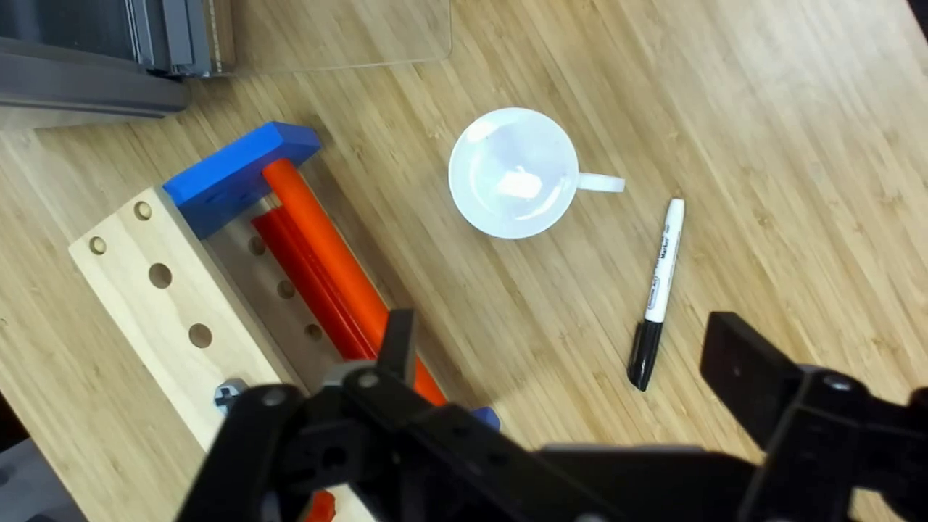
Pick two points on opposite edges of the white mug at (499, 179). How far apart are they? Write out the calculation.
Actual size ~ 7.2 cm
Opposite edges: (455, 203), (571, 143)
Size in the image = sqrt((571 - 455)**2 + (203 - 143)**2) = 131 px
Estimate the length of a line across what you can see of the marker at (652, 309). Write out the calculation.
Actual size ~ 13.8 cm
Opposite edges: (636, 387), (676, 198)
Size in the image = sqrt((676 - 636)**2 + (387 - 198)**2) = 193 px
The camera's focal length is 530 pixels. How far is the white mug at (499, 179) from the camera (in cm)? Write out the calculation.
Depth = focal length * actual size / size in the image = 530 * 7.2 / 131 = 29.1 cm
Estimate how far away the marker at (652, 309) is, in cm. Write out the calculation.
Depth = focal length * actual size / size in the image = 530 * 13.8 / 193 = 37.9 cm
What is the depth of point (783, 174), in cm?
35.5
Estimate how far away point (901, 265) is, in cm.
35.5
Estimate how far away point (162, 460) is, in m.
0.462
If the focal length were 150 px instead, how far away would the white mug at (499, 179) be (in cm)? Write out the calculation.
Depth = focal length * actual size / size in the image = 150 * 7.2 / 131 = 8.2 cm
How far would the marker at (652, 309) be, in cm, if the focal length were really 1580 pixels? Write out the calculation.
Depth = focal length * actual size / size in the image = 1580 * 13.8 / 193 = 113.0 cm
